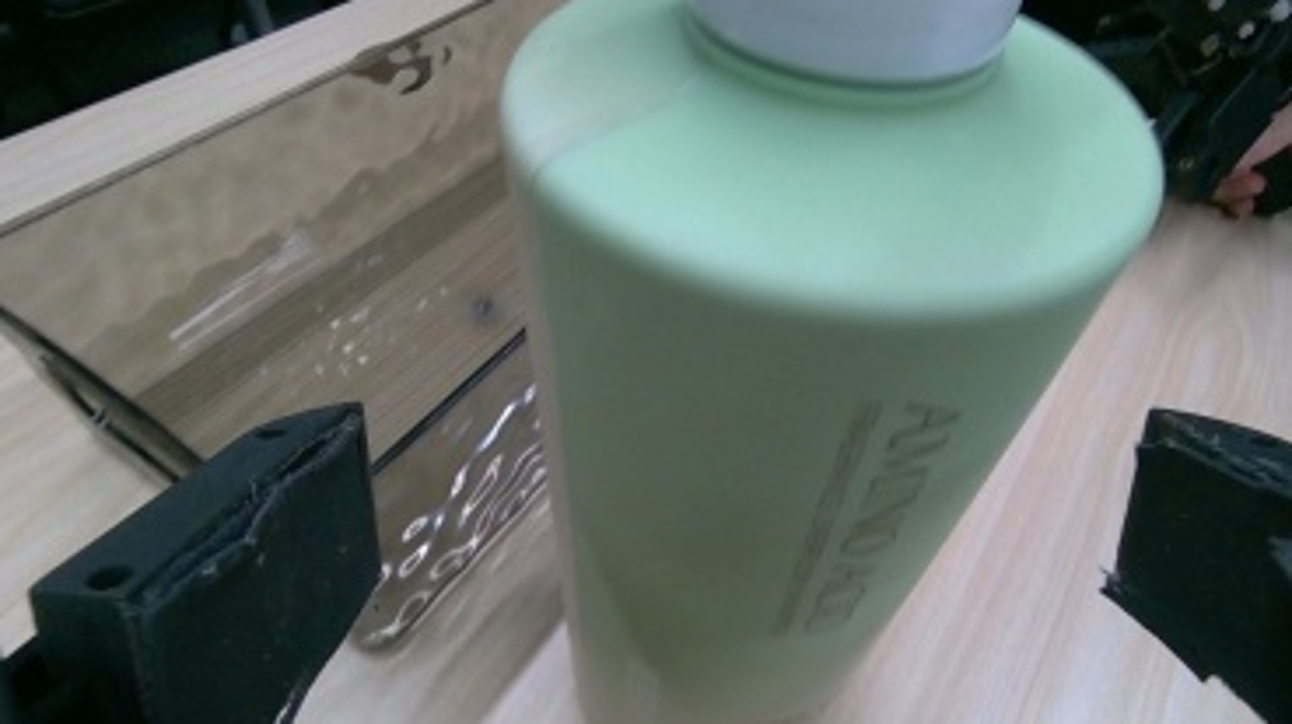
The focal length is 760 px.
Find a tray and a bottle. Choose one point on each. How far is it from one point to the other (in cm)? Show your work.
Tray: at (267, 267), depth ≈ 30.5 cm
Bottle: at (779, 362), depth ≈ 7.7 cm
Gap across the image ≈ 18.2 cm
Depth gap = 30.5 − 7.7 = 22.8 cm
Distance = √(gap across the image² + depth gap²) = √(18.2² + 22.8²) = 29.2 cm
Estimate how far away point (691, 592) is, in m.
0.12
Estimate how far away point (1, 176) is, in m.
0.36
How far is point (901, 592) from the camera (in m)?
0.13
